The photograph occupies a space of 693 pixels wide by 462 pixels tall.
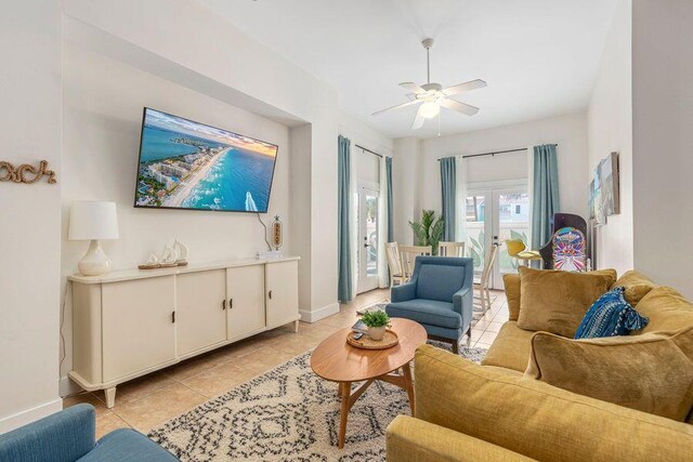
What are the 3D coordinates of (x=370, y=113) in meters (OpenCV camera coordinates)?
(0.41, -1.97, 5.37)

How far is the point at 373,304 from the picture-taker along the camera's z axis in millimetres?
5008

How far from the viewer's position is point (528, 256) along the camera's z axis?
4.53 meters

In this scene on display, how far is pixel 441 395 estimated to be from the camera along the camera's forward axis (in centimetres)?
83

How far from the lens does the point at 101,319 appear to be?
2164 mm

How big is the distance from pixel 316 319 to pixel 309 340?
27.2 inches

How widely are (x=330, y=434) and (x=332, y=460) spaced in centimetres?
21

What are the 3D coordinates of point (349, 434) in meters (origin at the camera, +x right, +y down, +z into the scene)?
(0.02, 1.19, 1.88)

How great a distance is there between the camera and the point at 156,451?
3.79 feet

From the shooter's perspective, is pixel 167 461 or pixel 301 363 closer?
pixel 167 461

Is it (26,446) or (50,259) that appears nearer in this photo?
(26,446)

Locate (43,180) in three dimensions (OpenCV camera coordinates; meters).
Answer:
(-1.89, -0.32, 2.02)

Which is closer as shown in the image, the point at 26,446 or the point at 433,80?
the point at 26,446

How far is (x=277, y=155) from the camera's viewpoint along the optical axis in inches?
161

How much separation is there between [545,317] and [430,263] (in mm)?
1525

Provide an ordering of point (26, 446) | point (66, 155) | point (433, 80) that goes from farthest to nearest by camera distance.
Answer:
point (433, 80), point (66, 155), point (26, 446)

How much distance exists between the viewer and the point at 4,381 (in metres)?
1.86

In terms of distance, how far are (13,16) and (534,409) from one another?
3.12m

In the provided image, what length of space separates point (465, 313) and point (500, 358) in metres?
1.20

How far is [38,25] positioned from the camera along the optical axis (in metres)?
1.98

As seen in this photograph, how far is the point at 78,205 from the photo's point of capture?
225 cm

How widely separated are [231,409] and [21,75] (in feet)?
7.97

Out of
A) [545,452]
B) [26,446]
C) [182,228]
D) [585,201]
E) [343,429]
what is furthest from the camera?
[585,201]
